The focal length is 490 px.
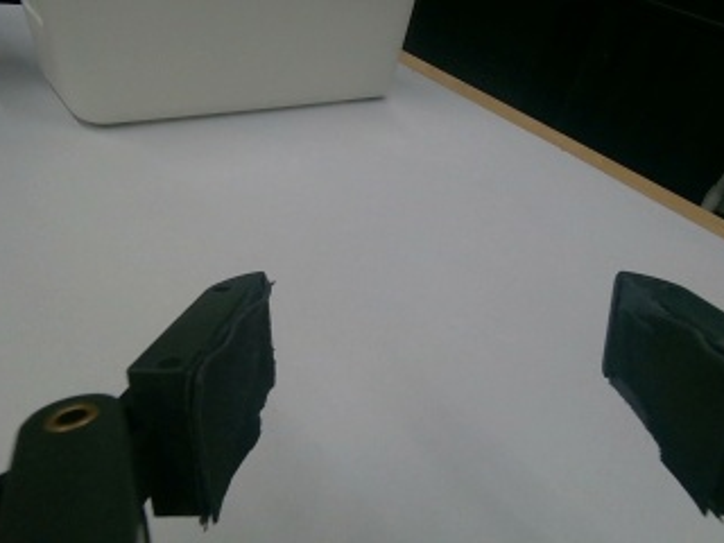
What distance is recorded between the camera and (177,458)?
6.8cm

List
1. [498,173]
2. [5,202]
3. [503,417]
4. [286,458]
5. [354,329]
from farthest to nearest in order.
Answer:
[498,173]
[5,202]
[354,329]
[503,417]
[286,458]

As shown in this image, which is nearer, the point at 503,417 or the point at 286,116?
the point at 503,417

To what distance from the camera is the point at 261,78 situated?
368mm

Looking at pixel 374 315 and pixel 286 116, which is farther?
pixel 286 116

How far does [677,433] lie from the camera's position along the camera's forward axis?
77 mm

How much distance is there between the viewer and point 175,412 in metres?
0.067

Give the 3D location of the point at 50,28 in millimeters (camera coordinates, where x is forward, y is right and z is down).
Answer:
(284, -172, -135)

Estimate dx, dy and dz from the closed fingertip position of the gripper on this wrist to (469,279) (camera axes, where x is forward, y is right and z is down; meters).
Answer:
(0.162, 0.044, -0.002)

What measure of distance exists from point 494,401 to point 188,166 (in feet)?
0.754

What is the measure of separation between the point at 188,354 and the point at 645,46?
1.763m

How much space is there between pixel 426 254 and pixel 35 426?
236mm

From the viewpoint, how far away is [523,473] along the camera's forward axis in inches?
7.29

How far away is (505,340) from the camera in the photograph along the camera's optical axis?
240 mm

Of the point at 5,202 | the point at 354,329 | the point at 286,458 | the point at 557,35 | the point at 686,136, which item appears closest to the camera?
the point at 286,458

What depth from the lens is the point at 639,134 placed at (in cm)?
165.8

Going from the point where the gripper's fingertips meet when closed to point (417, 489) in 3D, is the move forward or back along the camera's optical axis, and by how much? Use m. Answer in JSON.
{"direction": "forward", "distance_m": 0.063}

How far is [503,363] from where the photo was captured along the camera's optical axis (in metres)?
0.228

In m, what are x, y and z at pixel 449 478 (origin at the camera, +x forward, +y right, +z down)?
(0.180, 0.032, 0.077)

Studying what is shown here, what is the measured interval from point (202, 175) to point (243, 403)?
9.90 inches

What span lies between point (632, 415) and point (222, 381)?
207mm

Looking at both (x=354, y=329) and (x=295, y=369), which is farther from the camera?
(x=354, y=329)

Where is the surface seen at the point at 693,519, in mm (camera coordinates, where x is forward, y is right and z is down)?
(180, 128, 96)

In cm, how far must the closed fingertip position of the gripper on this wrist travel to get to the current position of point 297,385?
10.7

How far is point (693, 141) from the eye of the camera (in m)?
1.572

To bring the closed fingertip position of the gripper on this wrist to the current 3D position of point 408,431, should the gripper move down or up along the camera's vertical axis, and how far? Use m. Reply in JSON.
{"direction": "down", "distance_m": 0.056}

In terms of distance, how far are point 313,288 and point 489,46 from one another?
154.4 cm
